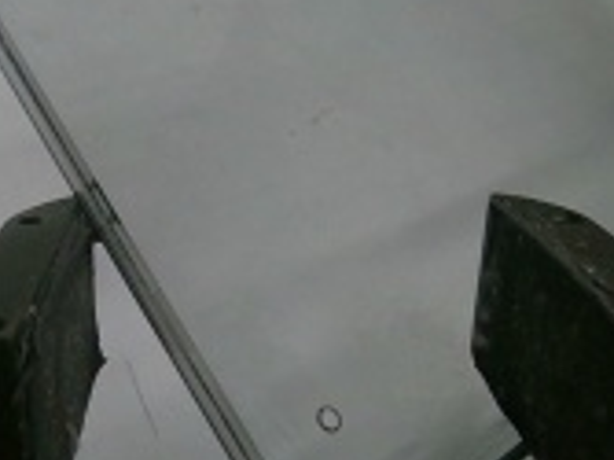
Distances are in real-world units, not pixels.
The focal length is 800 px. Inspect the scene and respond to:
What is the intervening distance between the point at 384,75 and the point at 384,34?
0.034 feet

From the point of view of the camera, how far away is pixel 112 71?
0.13m

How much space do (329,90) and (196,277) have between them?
5.8 cm

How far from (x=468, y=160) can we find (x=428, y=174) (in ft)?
0.05

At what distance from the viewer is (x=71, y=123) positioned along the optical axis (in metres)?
0.12

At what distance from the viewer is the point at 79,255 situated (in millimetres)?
90

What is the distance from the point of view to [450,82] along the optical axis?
0.18 metres

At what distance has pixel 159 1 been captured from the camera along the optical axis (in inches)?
5.54

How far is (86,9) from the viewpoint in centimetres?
12.8

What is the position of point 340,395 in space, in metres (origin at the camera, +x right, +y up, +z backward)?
(0.005, -0.027, -0.131)

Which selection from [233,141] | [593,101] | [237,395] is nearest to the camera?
[237,395]

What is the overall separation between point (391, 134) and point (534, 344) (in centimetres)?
8.7

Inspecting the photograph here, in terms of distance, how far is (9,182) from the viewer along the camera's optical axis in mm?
118

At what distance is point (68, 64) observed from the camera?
0.400 ft

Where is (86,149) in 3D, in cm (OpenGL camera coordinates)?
(-3.4, 1.2, -11.9)

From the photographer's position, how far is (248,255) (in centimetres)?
13.3

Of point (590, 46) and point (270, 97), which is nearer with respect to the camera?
point (270, 97)

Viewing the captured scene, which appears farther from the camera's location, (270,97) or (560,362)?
(270,97)

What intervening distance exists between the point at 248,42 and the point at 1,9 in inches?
1.95

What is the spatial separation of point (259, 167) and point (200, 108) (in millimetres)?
15

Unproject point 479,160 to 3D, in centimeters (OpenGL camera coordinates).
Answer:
(3.7, 1.5, -18.2)

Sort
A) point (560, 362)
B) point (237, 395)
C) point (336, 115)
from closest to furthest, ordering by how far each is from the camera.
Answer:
point (560, 362) → point (237, 395) → point (336, 115)
